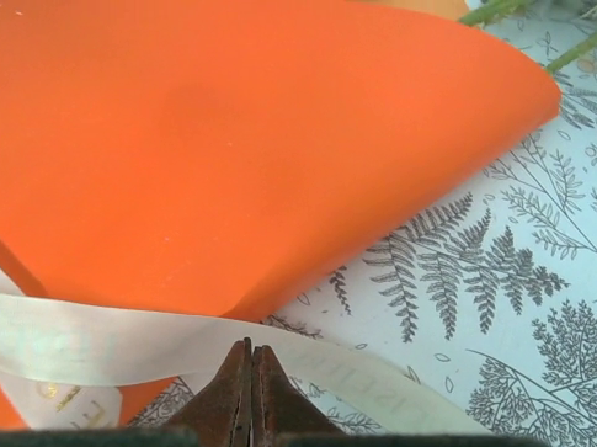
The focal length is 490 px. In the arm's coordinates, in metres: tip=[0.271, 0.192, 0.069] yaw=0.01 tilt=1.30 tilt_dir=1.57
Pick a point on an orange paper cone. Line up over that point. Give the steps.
Orange paper cone: at (233, 148)
Where the gripper would land: (252, 371)
Offset right in the picture ≈ -0.010 m
Offset up in the picture ≈ 0.097 m
Picture right, in the arm's axes = (cos(yaw), sin(yaw)) = (cos(0.01), sin(0.01)) = (1.000, 0.010)
Picture up, in the arm's axes = (-sin(yaw), cos(yaw)) = (-0.010, 1.000)
Move = offset right × picture right + offset up × picture up = -0.010 × (1.000, 0.010) + 0.097 × (-0.010, 1.000) = (-0.011, 0.097) m
Goal = tip + move = (0.271, 0.192) + (-0.011, 0.097) = (0.260, 0.289) m
Length of the move = √((-0.011)² + 0.097²) = 0.098 m
Lined up before moving (within 0.02 m)? 0.098 ≥ 0.02, so no
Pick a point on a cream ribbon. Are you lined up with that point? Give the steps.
Cream ribbon: at (74, 335)
Where the gripper would land: (252, 371)
Offset right in the picture ≈ -0.057 m
Offset up in the picture ≈ 0.007 m
Picture right, in the arm's axes = (cos(yaw), sin(yaw)) = (cos(0.01), sin(0.01)) = (1.000, 0.010)
Picture up, in the arm's axes = (-sin(yaw), cos(yaw)) = (-0.010, 1.000)
Move = offset right × picture right + offset up × picture up = -0.057 × (1.000, 0.010) + 0.007 × (-0.010, 1.000) = (-0.057, 0.006) m
Goal = tip + move = (0.271, 0.192) + (-0.057, 0.006) = (0.214, 0.198) m
Length of the move = √((-0.057)² + 0.006²) = 0.057 m
Lined up (within 0.02 m)? 0.057 ≥ 0.02, so no
